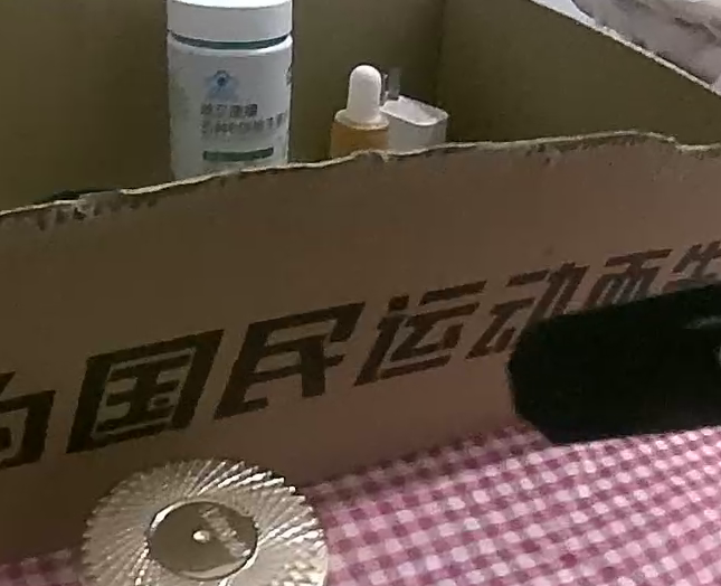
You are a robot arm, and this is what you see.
Of the surface at (636, 97) and the surface at (394, 224), the one nearer the lens is the surface at (394, 224).
Comparing the surface at (286, 245) with the surface at (378, 95), the object at greater depth is the surface at (378, 95).
From the lens, the surface at (367, 567) is about 0.232 m away.
The surface at (123, 507) sits 0.184 m from the camera.
The surface at (394, 224) and the surface at (123, 507) sit about 0.094 m from each other.
The surface at (476, 312) has a depth from the camera of 0.242 m.
